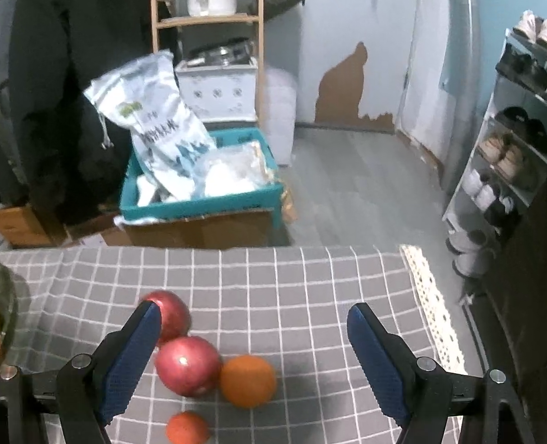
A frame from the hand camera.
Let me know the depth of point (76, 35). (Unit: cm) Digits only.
40.5
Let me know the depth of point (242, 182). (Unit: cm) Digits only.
59.6
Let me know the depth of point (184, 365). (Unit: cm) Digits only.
24.1
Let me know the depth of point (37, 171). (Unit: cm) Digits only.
48.4
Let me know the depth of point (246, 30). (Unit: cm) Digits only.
84.0
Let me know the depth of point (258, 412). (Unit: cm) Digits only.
26.5
